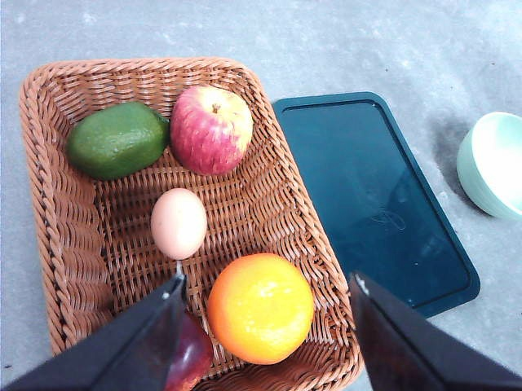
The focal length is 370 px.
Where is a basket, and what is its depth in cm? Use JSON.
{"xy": [102, 262], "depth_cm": 28.6}
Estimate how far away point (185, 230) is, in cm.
28.1
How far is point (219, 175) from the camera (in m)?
0.335
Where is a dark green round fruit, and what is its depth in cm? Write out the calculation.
Pixel: (120, 138)
Opposite edges: (69, 160), (167, 121)
Apparent size = √((167 - 69)² + (160 - 121)²) = 105 px
True size ≈ 8.2 cm
Distance = focal length × true size / apparent size = 370 × 8.2 / 105 = 28.9 cm
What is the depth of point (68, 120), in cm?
31.6
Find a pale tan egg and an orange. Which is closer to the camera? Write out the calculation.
Pale tan egg: pixel (178, 219), depth ≈ 28.3 cm
Orange: pixel (259, 307), depth ≈ 25.3 cm
Depths: 25.3 < 28.3
Closer to the camera: orange
